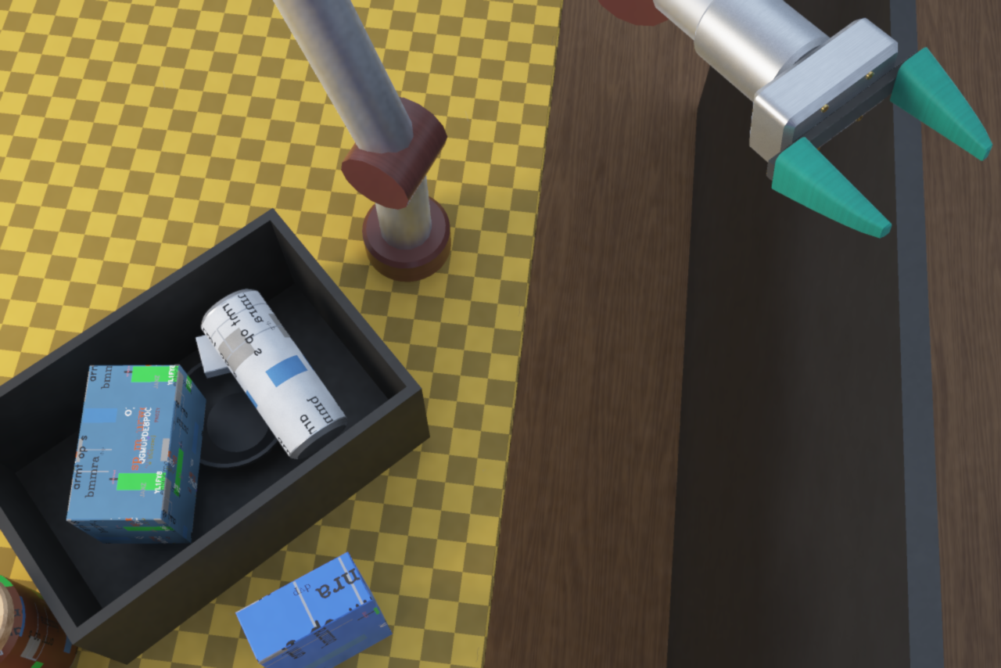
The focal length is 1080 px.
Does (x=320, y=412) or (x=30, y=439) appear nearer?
(x=320, y=412)

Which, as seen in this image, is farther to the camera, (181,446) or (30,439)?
(30,439)

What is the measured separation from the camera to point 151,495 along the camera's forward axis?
2.573 feet

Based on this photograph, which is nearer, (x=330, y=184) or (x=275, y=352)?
(x=275, y=352)

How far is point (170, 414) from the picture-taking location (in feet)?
2.651

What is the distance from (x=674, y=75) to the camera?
2.069 meters

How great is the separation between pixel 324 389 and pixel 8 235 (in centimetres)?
38.1

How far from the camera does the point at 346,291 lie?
98.4 cm

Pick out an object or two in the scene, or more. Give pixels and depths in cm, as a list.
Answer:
- can [274, 373]: 82.9 cm

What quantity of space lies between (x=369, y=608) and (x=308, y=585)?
0.148 ft

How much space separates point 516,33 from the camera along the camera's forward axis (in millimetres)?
1099

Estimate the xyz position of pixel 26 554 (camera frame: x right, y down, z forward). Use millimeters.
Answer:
(-335, 156, 768)

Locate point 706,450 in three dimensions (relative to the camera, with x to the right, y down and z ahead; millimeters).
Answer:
(283, 160, 1487)

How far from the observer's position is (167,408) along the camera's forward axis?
81.0cm

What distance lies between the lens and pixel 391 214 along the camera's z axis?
906mm

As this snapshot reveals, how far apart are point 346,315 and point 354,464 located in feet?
0.383

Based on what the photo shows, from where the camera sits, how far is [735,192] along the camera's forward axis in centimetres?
148.4

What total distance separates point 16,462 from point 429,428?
1.126ft
